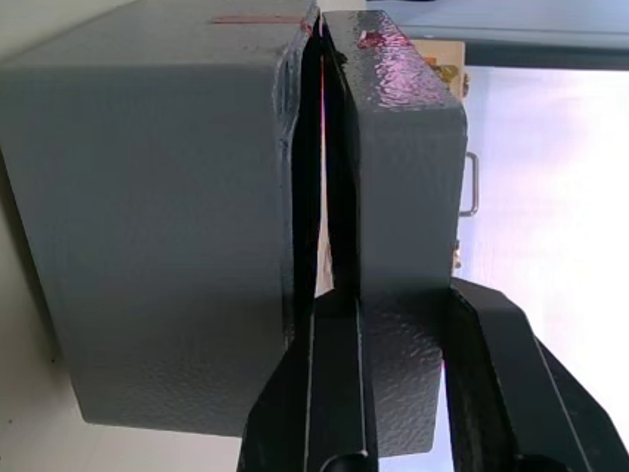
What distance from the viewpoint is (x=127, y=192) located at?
83 mm

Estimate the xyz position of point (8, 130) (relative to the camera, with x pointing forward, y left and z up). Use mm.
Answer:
(80, 43, 15)

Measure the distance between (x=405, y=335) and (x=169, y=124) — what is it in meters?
0.048

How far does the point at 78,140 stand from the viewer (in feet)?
0.263

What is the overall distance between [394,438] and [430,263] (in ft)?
0.122

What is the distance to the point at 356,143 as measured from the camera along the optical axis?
0.080m

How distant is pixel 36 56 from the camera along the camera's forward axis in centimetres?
8.4

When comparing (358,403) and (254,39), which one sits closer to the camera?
(358,403)

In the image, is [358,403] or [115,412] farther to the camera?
[115,412]

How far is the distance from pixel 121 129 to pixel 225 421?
54 millimetres

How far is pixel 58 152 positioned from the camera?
0.081 meters

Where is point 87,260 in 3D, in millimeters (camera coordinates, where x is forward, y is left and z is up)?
(89, 35, -4)

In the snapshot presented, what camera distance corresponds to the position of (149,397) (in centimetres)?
10.1

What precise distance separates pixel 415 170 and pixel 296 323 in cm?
3.3

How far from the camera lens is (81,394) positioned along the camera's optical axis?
0.103m

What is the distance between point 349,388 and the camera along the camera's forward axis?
0.068 metres

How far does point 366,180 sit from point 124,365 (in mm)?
53

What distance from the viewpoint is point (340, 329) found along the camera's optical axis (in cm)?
8.1

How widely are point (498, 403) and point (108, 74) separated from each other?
64 millimetres

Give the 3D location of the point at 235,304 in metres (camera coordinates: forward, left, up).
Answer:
(0.091, 0.013, -0.011)
